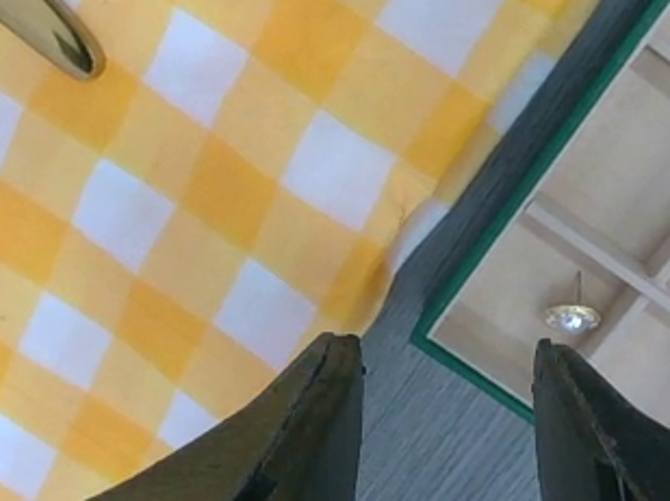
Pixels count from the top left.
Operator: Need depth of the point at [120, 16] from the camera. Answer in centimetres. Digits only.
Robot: 24.8
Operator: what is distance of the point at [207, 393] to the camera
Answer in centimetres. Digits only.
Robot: 26.6
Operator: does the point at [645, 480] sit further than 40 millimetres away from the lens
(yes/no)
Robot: Yes.
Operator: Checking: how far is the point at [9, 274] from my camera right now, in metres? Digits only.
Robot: 0.280
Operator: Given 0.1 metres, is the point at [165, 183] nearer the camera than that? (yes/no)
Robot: No.
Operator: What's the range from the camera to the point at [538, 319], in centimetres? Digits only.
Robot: 23.8
